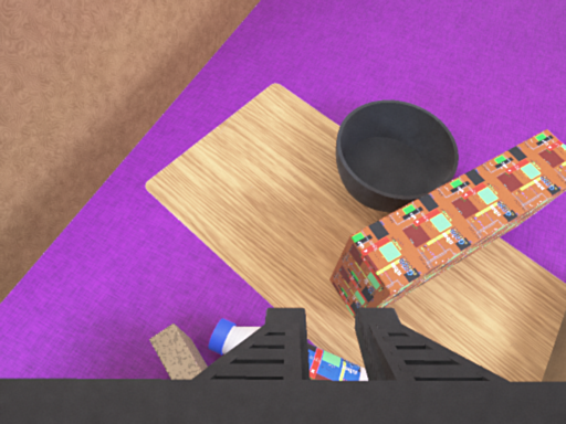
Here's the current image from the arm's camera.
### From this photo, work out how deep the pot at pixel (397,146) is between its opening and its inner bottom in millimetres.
51 mm

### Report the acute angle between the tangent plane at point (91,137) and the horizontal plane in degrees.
90 deg

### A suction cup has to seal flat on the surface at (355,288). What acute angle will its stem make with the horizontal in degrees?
0 deg

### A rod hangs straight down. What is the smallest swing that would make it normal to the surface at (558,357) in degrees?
90 deg

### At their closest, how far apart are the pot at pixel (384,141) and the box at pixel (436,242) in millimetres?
14 mm

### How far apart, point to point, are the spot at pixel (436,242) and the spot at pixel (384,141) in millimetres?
222 mm

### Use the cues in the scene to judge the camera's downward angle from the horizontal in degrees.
63 deg

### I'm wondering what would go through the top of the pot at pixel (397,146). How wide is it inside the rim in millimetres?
128 mm

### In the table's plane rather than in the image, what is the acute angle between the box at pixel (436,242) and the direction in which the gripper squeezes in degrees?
30 deg

